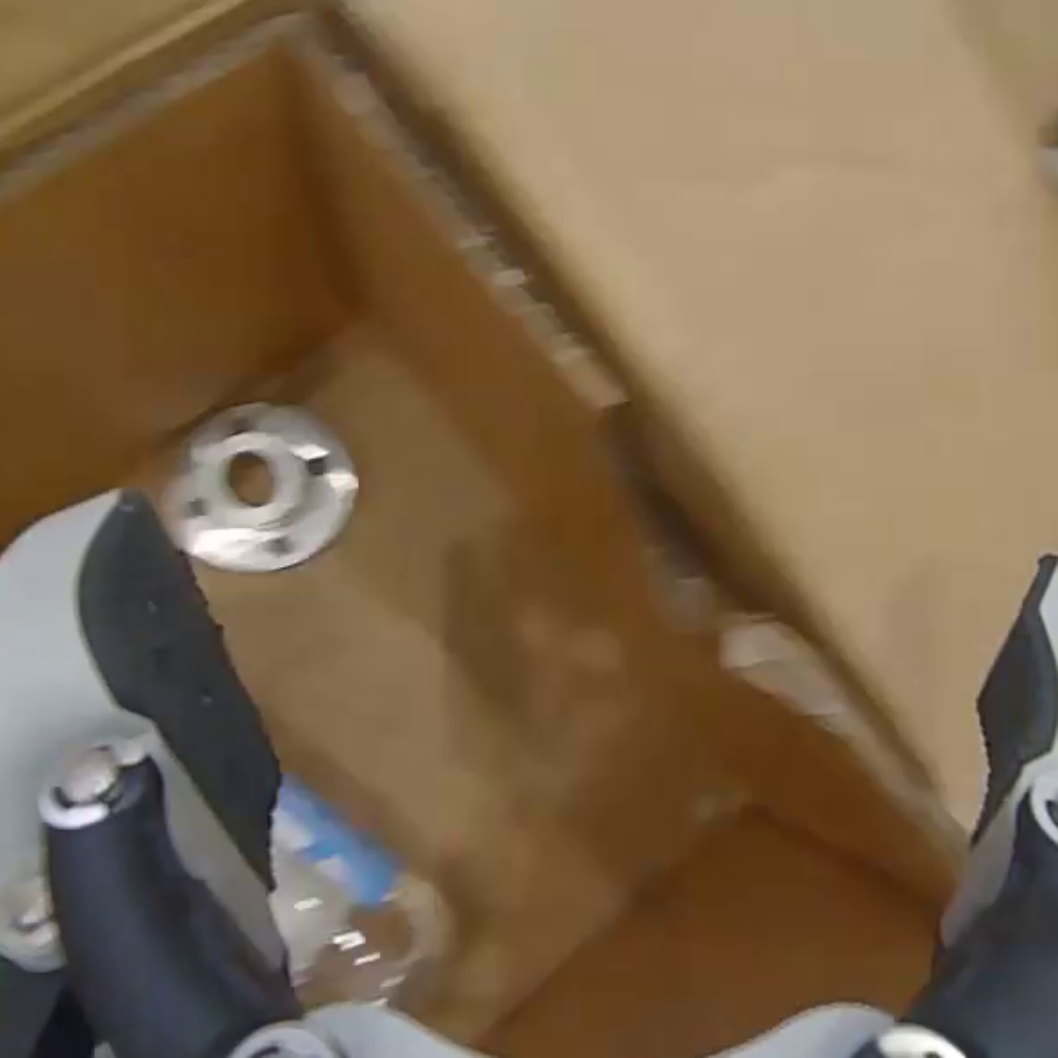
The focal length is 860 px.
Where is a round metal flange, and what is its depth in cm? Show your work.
Pixel: (307, 505)
Endpoints: (228, 568), (299, 410)
Apparent size = sqrt((299 - 228)**2 + (568 - 410)**2) = 173 px
Actual size ~ 5.8 cm
Depth = focal length * actual size / apparent size = 860 * 5.8 / 173 = 28.8 cm
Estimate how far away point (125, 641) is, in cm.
9.1
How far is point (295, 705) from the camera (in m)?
0.29
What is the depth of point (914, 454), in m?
0.17
